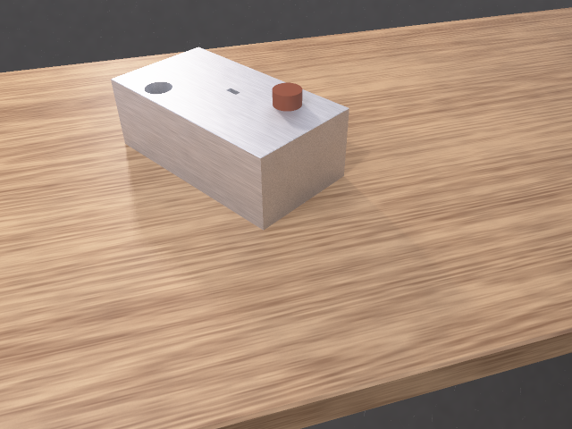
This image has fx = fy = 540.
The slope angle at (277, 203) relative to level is 90 deg.
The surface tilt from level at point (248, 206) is 90 deg.
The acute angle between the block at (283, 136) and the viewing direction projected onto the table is 47 deg.
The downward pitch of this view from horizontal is 39 deg.
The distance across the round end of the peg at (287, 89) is 2.6 centimeters.
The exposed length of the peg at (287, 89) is 1.4 centimeters.
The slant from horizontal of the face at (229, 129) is 0 deg.
